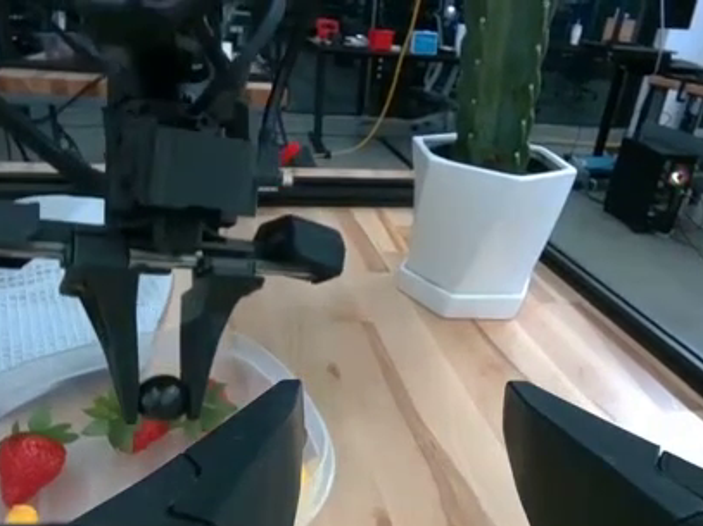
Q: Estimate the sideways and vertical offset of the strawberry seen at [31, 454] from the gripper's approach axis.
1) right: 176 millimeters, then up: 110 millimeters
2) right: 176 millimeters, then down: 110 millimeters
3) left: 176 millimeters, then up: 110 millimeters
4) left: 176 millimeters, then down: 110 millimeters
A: 4
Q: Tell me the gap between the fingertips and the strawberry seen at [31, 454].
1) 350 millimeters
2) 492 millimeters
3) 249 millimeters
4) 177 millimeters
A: 3
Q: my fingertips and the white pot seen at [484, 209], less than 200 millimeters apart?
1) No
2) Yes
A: 1
